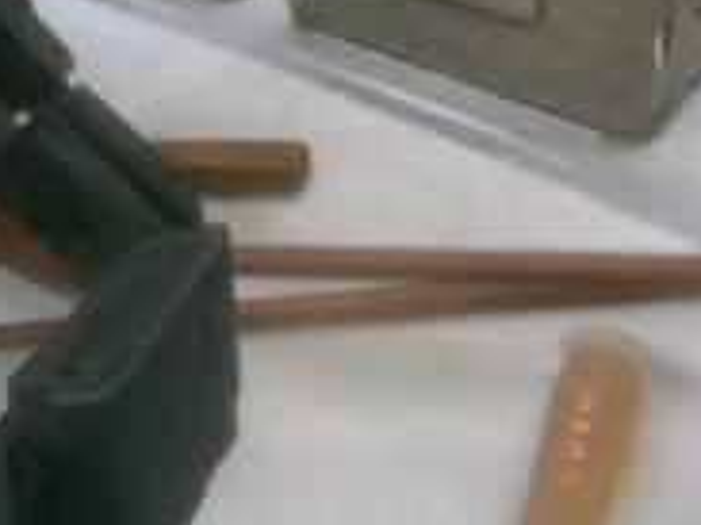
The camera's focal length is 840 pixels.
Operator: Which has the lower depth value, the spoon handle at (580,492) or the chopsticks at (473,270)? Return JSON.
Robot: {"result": "spoon handle"}
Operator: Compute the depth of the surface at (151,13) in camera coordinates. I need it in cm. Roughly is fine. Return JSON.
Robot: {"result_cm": 34}
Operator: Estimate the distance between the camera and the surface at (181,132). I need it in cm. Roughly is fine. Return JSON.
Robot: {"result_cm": 28}
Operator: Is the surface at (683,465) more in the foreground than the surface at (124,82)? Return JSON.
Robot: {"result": true}
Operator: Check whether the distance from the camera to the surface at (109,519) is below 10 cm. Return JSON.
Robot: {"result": true}
